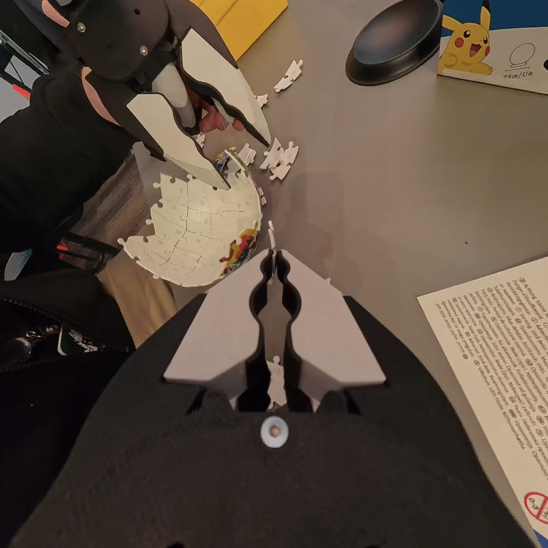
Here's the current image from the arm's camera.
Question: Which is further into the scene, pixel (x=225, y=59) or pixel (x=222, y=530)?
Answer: Comparing how far pixel (x=225, y=59) and pixel (x=222, y=530) are from the camera, the farther is pixel (x=225, y=59).

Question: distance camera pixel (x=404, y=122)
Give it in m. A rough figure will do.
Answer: Seen from the camera, pixel (x=404, y=122) lies at a depth of 0.20 meters.

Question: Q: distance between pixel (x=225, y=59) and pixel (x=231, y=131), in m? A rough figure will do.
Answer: The distance of pixel (x=225, y=59) from pixel (x=231, y=131) is about 0.15 meters.

